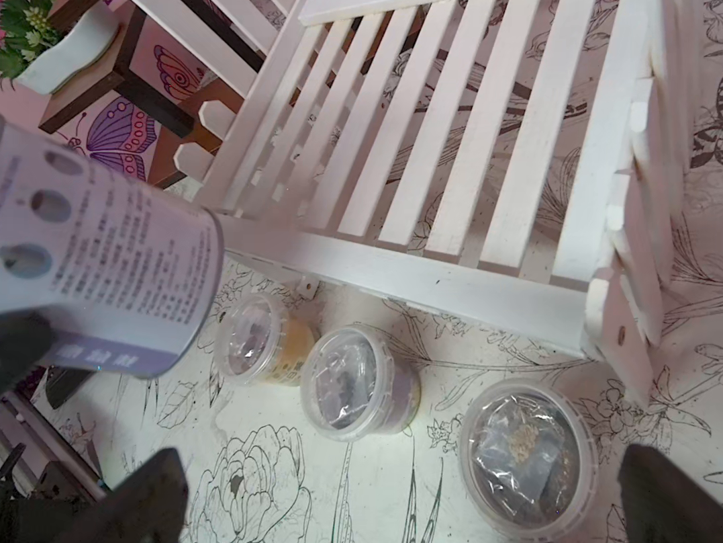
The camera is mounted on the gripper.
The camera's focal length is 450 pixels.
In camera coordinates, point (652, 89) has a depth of 14.5 cm.
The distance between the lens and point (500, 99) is 22.7 cm.
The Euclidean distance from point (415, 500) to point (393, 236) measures 18.6 cm.
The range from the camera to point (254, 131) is 35.1 cm.
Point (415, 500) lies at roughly 32.6 cm from the camera.
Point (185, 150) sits 33.0 cm from the camera.
